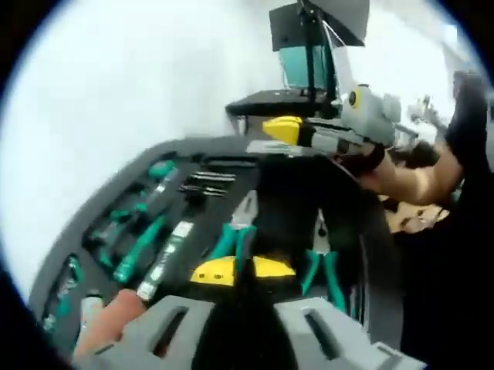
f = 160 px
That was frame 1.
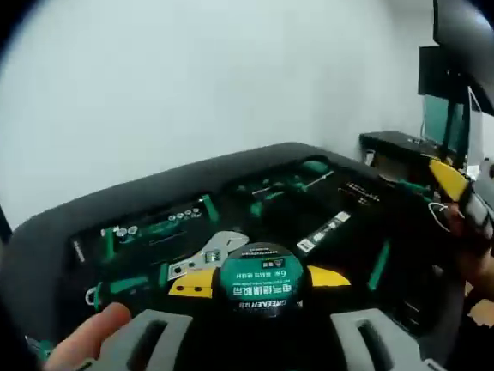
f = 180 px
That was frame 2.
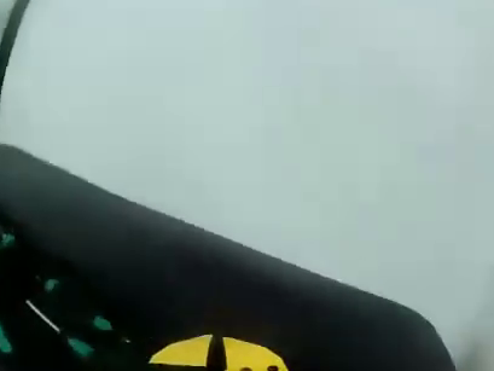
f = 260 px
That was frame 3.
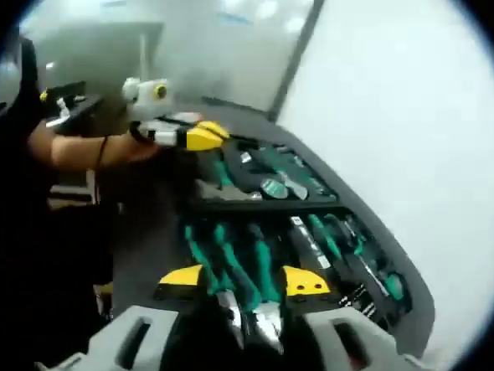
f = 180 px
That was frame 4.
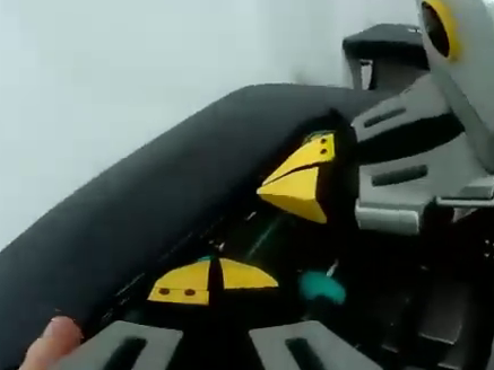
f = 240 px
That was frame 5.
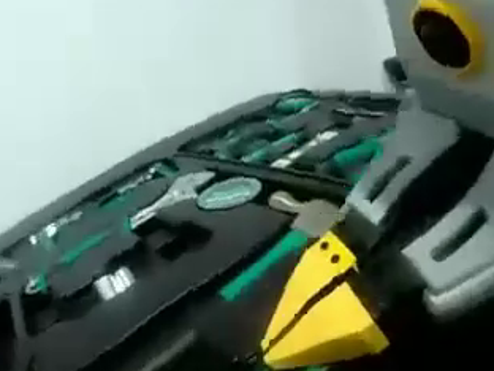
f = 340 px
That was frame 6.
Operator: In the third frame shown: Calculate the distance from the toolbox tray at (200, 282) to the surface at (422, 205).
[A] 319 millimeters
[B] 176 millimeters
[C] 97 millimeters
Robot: [A] 319 millimeters
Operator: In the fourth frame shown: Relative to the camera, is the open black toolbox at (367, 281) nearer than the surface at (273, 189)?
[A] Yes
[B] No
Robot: [A] Yes
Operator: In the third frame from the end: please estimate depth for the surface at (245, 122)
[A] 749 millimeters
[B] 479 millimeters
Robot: [A] 749 millimeters
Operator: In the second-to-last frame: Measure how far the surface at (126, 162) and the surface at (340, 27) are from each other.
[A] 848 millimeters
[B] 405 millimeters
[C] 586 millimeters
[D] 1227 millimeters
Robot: [A] 848 millimeters
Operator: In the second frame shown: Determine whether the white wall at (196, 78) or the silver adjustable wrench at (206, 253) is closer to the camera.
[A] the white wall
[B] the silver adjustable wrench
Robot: [B] the silver adjustable wrench
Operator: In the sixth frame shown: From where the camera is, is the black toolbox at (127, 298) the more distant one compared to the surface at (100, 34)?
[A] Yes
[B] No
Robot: [B] No
